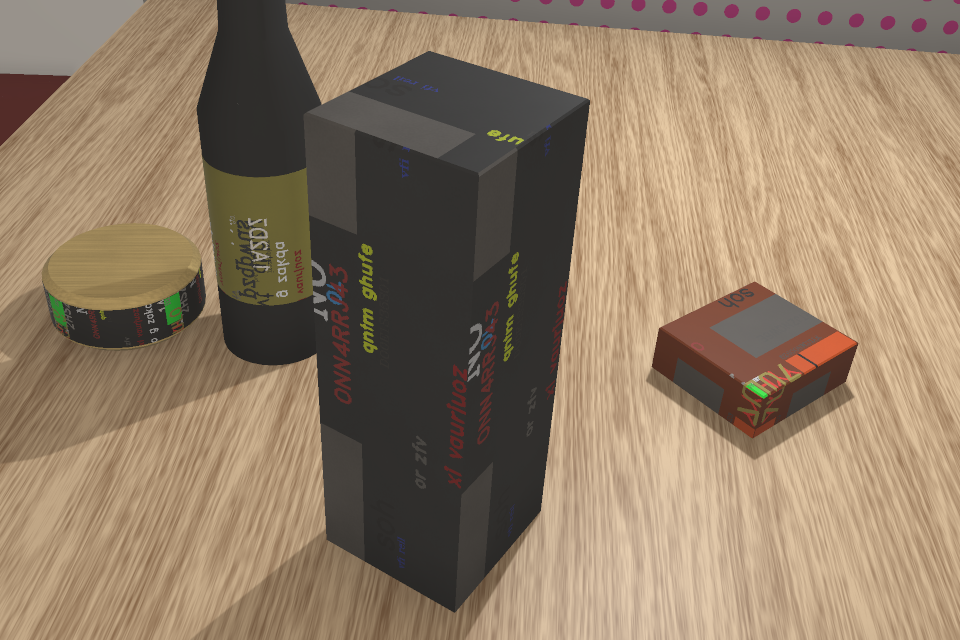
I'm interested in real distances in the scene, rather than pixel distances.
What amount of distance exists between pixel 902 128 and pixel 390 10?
1.595ft

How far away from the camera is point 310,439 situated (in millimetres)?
517

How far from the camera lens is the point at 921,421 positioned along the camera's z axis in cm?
55.2

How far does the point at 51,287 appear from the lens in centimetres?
55.5

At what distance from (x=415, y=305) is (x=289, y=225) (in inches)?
7.06

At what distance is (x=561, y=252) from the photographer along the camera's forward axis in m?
0.392

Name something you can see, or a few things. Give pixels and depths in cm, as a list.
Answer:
- box (753, 357): 54.3 cm

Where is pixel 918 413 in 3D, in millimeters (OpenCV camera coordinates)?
(236, 50, 557)

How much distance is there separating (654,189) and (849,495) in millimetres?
306

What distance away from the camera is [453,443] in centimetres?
38.2

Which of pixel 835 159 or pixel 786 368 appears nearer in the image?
pixel 786 368

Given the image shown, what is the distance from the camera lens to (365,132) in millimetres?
333

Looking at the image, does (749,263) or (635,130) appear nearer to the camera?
(749,263)

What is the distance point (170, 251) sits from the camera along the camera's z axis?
585 millimetres

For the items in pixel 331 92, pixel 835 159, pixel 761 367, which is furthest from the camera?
pixel 331 92

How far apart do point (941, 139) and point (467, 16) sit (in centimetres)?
44.9

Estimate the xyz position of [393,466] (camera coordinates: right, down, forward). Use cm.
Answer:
(-3.4, 5.8, 40.9)

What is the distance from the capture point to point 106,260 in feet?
1.885
